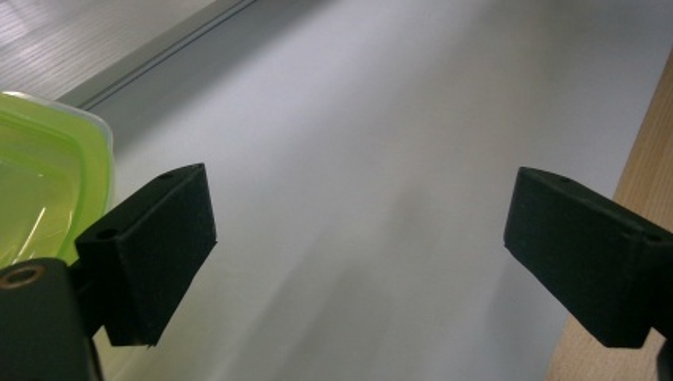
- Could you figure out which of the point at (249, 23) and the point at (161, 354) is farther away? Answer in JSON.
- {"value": "point at (249, 23)"}
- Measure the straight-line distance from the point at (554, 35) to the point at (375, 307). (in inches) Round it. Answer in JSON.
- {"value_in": 8}
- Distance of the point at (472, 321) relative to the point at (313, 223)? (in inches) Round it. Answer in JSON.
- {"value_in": 3}
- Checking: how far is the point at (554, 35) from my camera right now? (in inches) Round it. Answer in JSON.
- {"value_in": 9}
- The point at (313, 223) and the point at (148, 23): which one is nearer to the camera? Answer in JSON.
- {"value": "point at (313, 223)"}
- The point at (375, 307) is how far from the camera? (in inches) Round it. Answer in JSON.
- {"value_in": 5}
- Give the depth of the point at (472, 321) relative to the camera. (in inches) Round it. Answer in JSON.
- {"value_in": 5}
